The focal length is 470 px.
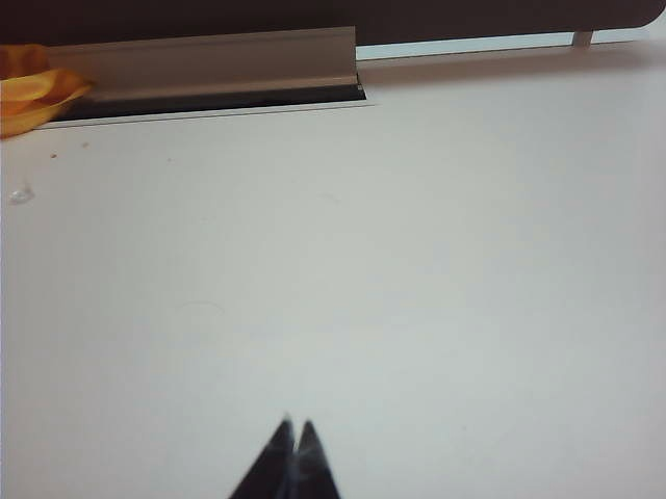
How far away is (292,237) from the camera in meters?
0.336

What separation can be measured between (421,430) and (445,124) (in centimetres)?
33.8

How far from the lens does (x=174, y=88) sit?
581 mm

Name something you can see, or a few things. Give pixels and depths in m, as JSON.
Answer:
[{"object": "low grey ledge", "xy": [209, 62], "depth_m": 0.573}]

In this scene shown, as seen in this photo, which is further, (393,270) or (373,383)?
(393,270)

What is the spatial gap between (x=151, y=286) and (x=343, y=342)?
0.435ft

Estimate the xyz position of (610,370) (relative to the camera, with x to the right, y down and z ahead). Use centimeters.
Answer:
(13.4, 6.0, 23.7)

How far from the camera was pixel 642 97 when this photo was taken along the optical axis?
0.502 metres

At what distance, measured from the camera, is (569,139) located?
0.432m

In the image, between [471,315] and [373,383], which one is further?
[471,315]

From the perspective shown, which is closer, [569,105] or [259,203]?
[259,203]

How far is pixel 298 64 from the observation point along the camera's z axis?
58.4cm

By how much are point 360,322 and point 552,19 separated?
1.813ft

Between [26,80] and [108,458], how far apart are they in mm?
468

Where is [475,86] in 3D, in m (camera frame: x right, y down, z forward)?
(0.153, -0.189, 0.546)

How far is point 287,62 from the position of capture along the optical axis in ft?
1.907

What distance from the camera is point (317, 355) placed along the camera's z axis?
9.97 inches

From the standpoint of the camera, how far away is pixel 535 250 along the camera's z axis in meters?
0.313
